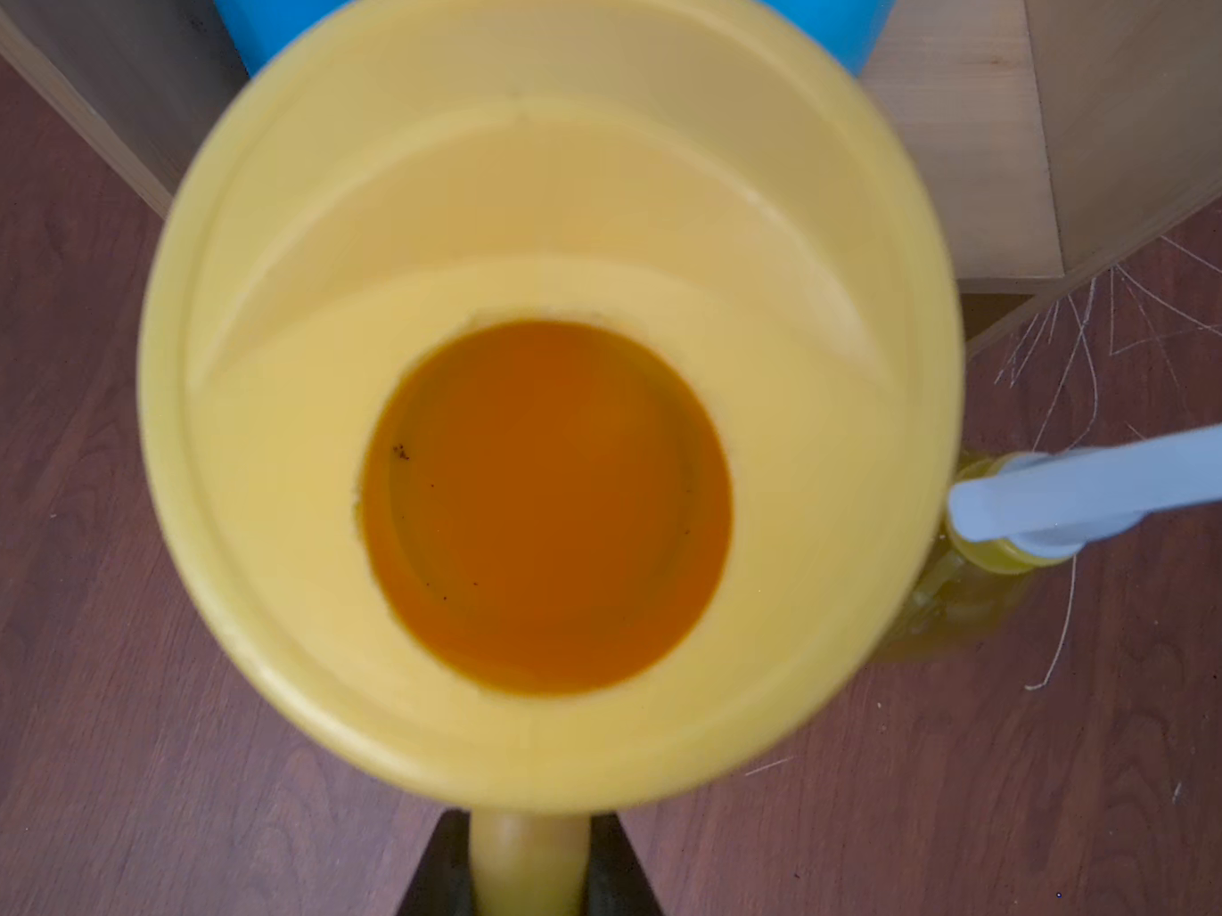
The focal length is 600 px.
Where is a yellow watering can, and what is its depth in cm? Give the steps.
Pixel: (559, 154)
Edges: (292, 46), (810, 713)
Size in pixels = sqrt((810 - 292)^2 + (713 - 46)^2) = 845 px
Physical size ≈ 9.0 cm
Distance = focal length * physical size / size in pixels = 600 * 9.0 / 845 = 6.4 cm
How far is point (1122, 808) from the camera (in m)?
0.276
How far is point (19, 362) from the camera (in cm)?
35.4
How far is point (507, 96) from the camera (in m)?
0.065
